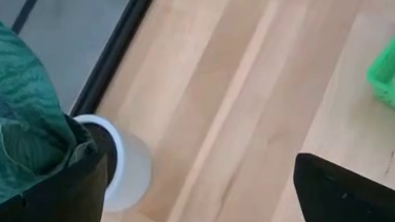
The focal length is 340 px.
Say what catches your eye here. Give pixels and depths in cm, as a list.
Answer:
- white pot [118,162]: 31.9 cm

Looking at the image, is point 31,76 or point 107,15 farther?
point 107,15

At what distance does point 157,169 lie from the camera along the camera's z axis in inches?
15.18

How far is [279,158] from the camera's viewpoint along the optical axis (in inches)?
14.14

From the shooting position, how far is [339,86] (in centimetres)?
36.7

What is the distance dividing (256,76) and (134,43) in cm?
16.6

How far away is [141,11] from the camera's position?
1.475 ft

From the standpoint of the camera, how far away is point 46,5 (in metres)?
1.720

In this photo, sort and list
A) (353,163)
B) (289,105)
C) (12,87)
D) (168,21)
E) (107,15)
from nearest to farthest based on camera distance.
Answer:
(12,87), (353,163), (289,105), (168,21), (107,15)

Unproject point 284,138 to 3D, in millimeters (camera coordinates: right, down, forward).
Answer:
(88, 28, 364)

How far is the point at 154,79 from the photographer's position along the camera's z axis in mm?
422

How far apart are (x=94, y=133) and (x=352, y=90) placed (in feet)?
0.871

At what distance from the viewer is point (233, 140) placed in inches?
14.80

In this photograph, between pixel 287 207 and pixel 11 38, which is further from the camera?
pixel 287 207

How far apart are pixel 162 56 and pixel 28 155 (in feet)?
0.781

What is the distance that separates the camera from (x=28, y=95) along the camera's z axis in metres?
0.248

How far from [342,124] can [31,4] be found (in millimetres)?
1842

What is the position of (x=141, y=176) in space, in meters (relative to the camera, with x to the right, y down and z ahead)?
(-0.060, 0.070, 0.360)
